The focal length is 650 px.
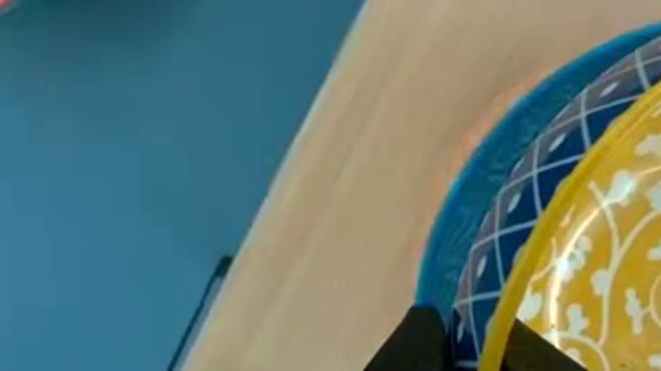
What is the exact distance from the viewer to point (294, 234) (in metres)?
0.180

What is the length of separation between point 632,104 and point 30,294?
0.328 m

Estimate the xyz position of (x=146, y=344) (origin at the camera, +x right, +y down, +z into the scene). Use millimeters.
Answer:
(-95, 84, 347)

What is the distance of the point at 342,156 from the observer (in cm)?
17.6

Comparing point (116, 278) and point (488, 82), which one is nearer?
point (488, 82)

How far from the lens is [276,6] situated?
313 mm

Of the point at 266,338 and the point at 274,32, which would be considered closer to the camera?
the point at 266,338

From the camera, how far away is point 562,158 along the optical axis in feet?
0.263

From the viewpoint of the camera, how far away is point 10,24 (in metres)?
0.311

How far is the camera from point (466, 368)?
3.09 inches

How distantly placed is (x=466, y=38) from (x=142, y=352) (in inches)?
10.08

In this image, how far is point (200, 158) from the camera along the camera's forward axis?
327 millimetres

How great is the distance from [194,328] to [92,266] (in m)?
0.060

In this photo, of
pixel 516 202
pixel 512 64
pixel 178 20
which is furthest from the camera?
pixel 178 20

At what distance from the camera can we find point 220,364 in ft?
0.614

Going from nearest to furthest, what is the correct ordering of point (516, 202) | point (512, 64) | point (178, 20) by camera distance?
point (516, 202) < point (512, 64) < point (178, 20)

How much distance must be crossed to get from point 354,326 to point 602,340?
8.3cm

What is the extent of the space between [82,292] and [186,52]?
132 mm

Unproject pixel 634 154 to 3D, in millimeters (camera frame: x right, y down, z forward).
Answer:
(55, -6, 112)

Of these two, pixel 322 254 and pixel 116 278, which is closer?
pixel 322 254

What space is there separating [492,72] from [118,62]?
20.3 centimetres

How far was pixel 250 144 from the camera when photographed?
326mm

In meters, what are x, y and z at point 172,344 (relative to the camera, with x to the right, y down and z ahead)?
(-0.082, 0.084, 0.347)
